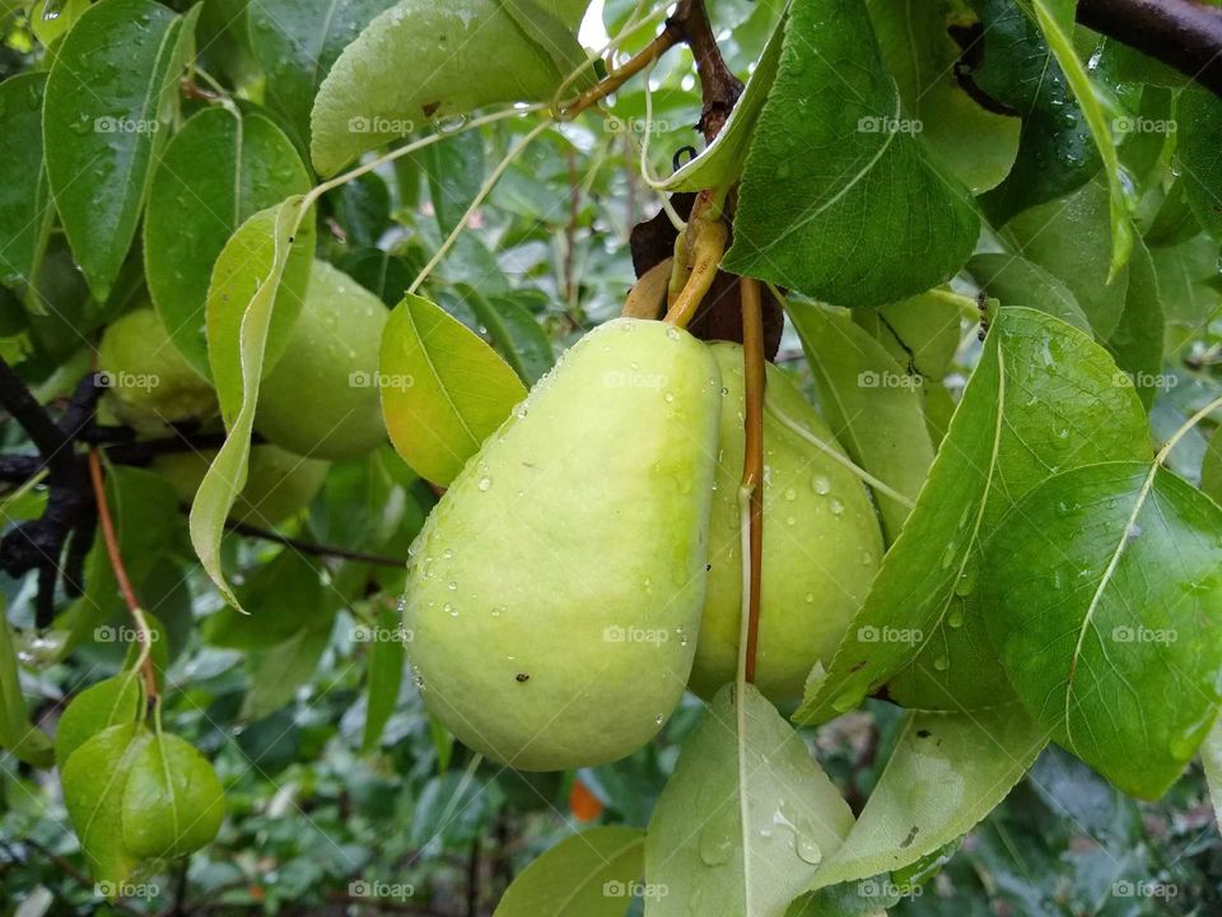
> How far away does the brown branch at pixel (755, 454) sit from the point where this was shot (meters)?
0.324 m
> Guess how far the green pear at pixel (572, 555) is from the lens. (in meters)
0.295 m
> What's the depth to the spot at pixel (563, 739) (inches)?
11.8 in
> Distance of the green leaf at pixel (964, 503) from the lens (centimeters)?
28.8 cm
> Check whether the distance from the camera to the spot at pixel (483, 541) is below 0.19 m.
no
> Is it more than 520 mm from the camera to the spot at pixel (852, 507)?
no
